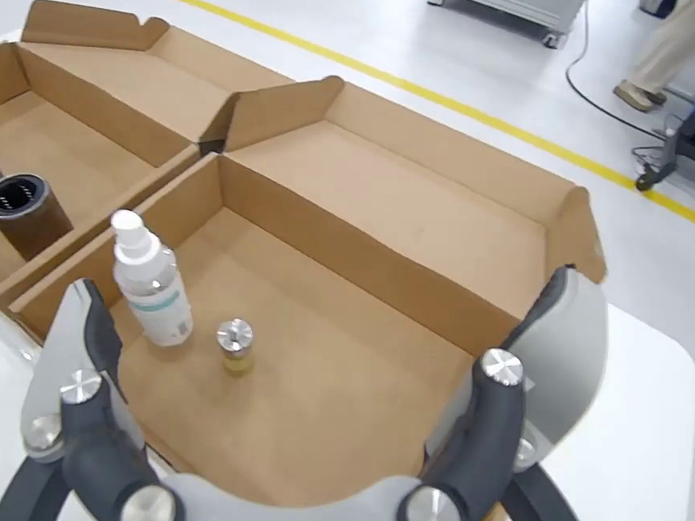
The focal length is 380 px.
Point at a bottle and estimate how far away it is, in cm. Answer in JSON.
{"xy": [149, 287], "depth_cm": 24.3}
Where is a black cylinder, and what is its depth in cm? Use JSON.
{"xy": [21, 208], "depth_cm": 29.8}
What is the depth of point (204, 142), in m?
0.365
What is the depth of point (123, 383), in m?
0.292
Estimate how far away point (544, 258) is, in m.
0.360
